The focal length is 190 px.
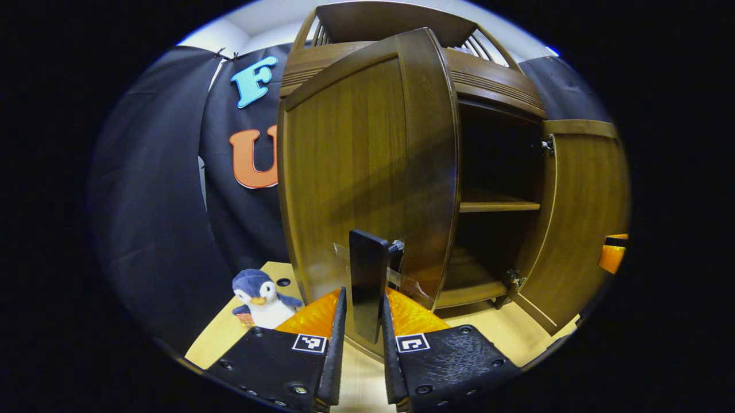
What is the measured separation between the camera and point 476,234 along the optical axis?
595mm

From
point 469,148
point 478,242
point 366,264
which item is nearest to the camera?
point 366,264

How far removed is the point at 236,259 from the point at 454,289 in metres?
0.896

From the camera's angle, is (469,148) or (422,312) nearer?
(422,312)

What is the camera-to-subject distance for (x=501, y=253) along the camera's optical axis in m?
0.422

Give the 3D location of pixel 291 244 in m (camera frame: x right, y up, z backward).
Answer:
(-0.132, -0.072, -0.302)

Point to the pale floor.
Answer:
[221,338]

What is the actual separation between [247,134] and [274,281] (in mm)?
660

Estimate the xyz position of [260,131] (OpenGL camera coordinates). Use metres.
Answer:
(-0.415, 0.341, -0.575)

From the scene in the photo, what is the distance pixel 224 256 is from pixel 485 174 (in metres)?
1.081

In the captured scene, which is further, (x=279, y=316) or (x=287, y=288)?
(x=287, y=288)

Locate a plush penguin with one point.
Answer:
(260, 297)

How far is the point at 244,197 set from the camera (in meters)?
0.625

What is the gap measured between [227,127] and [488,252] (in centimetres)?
112.7

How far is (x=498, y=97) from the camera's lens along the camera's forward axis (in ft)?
0.627

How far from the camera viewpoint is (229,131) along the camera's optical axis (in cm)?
53.4

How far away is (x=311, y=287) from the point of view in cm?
31.1

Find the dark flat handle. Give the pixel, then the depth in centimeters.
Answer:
(368, 287), 11.7 centimeters

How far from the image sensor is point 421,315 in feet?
0.287

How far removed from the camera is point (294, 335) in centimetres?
6.2
